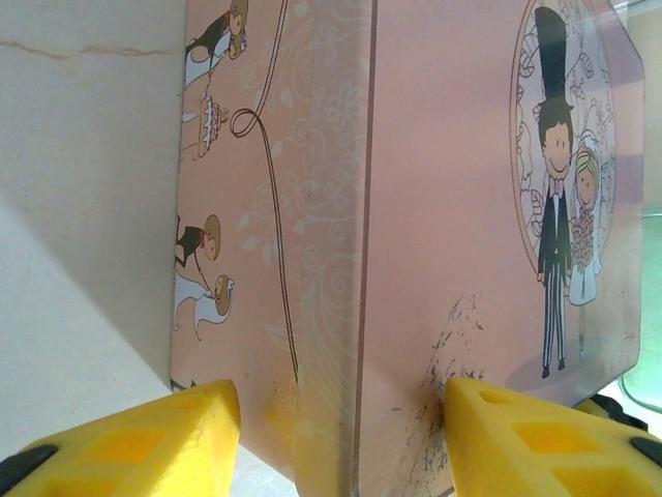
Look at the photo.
> Is point column 563, row 298 more in the foreground than point column 87, row 417? Reply YES or NO.
NO
> Which of these two is further from the camera: point column 14, row 101, point column 267, row 474?
Point column 267, row 474
> Please identify which of point column 607, row 360 and point column 333, row 269 is nearest the camera.
Point column 333, row 269
> is point column 49, row 42 closer than 15 centimetres to the camera
Reply YES or NO.
YES
> In the actual world, point column 333, row 269 is how far from point column 563, row 298? Roughly is fine. Write numbers in words.
Ten centimetres
